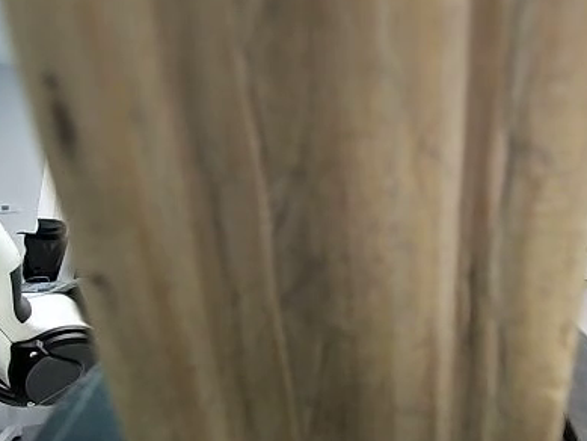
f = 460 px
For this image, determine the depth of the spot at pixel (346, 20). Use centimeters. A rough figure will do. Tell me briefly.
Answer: 5cm from the camera.
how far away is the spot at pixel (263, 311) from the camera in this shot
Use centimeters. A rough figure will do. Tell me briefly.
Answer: Approximately 6cm.
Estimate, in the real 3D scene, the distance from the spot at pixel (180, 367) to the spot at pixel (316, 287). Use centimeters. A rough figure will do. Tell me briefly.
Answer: Somewhere around 2cm.
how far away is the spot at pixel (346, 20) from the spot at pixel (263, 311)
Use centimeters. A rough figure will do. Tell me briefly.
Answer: Roughly 4cm in a straight line.
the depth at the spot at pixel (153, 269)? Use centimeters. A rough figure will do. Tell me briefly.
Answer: Estimated at 6cm.
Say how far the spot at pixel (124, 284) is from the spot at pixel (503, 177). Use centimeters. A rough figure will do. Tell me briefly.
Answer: Somewhere around 5cm.
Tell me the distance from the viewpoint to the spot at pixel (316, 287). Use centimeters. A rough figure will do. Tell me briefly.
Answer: 6cm, roughly.
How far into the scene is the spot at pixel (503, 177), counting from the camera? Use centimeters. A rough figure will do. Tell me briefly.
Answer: Roughly 5cm from the viewpoint.
